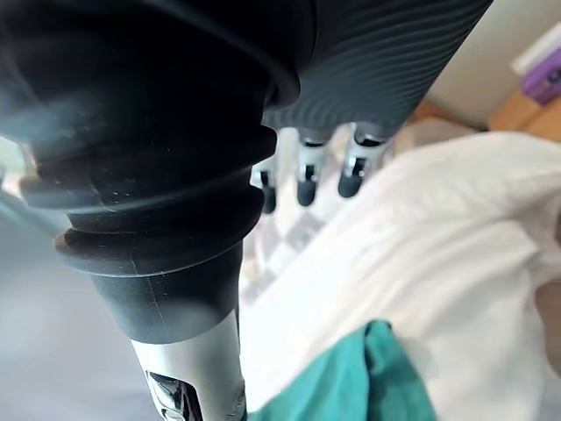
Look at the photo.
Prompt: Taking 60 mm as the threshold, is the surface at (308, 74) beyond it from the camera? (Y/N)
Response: Y

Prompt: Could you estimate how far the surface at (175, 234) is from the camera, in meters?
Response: 0.056 m

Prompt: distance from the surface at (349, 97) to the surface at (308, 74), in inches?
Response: 0.8 in

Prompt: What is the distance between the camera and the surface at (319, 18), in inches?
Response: 2.5 in

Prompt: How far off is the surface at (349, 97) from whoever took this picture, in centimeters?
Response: 9.3 cm

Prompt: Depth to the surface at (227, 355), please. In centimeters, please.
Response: 7.7 cm

